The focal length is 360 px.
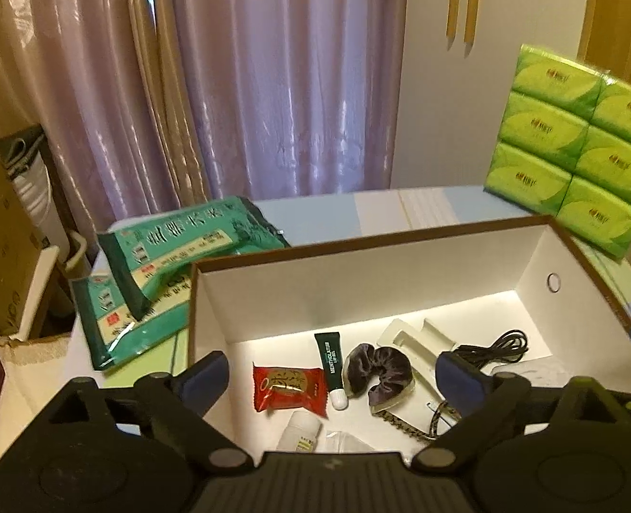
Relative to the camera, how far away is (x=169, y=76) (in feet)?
2.90

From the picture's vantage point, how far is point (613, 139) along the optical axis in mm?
341

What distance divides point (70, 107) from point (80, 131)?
0.09 metres

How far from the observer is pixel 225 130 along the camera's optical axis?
1079 millimetres

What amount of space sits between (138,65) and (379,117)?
2.710 ft

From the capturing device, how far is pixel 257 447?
0.874 feet

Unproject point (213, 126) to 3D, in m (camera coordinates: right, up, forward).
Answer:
(-0.328, 0.416, 1.059)

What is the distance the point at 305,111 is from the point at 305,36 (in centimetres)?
25.7

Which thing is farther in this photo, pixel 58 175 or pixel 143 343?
pixel 58 175

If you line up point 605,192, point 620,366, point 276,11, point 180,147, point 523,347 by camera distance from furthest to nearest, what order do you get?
1. point 180,147
2. point 276,11
3. point 605,192
4. point 523,347
5. point 620,366

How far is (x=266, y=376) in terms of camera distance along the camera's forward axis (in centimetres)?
30.6

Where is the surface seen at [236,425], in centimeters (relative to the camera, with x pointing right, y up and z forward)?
(-7.0, -14.5, 27.9)

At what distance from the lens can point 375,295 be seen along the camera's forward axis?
331 millimetres

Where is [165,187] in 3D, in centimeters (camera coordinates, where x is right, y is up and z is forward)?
(-52.3, 24.3, 115.7)

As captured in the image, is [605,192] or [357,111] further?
[357,111]

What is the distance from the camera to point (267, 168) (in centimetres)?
122.0

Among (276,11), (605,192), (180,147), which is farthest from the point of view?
(180,147)

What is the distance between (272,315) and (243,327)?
0.03m

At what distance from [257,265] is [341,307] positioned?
0.09 meters

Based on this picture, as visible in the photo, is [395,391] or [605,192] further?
[605,192]

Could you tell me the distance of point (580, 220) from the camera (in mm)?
419

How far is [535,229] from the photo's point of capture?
12.61 inches

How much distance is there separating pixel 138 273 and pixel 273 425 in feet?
0.75
